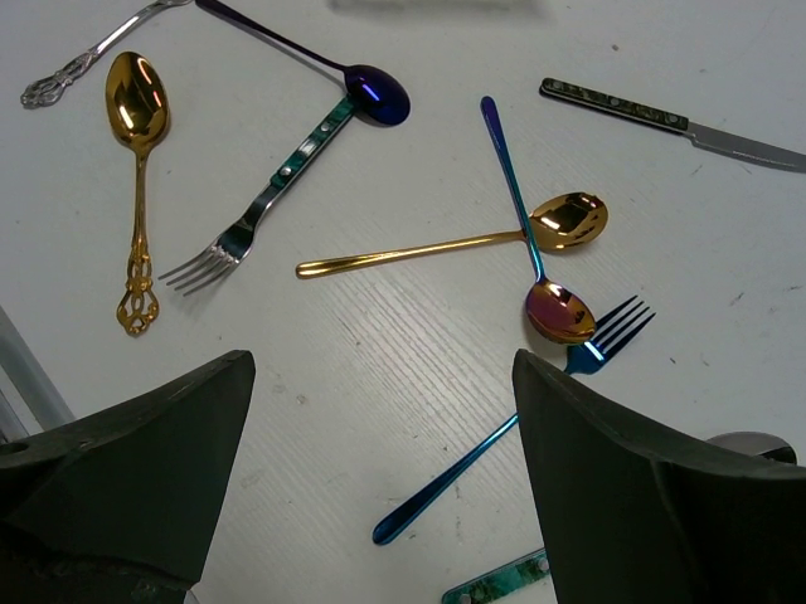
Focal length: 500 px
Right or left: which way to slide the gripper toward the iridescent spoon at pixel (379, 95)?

I'm going with left.

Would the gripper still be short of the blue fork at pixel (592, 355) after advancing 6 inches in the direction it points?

no

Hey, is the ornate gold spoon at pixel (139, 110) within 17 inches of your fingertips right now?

yes

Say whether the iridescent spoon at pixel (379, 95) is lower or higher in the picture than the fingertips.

In the picture, the iridescent spoon at pixel (379, 95) appears higher than the fingertips.

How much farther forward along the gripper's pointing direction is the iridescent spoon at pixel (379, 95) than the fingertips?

Something like 10.6 inches.

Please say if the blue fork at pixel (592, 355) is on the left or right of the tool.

Right.

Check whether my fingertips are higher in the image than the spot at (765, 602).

Yes.

